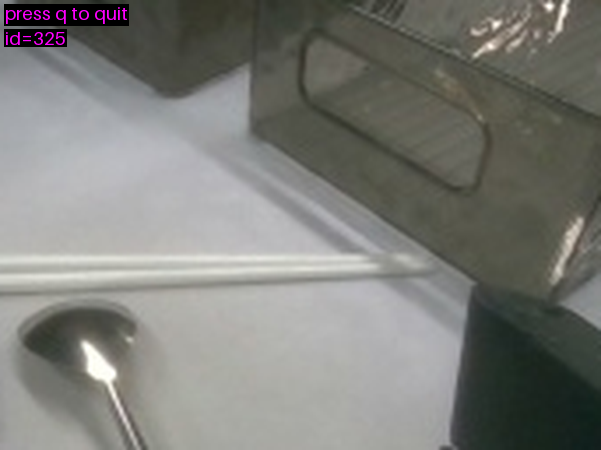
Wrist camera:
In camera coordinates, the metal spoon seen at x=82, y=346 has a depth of 9.2 inches.
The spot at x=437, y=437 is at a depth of 9.1 inches.
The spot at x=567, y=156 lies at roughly 9.4 inches from the camera.
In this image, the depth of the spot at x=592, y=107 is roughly 15.1 inches.
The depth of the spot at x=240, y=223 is 11.8 inches.
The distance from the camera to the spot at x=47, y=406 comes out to 8.7 inches.
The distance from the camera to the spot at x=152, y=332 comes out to 9.9 inches.
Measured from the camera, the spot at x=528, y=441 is 3.5 inches away.
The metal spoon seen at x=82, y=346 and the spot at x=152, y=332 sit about 1.0 inches from each other.
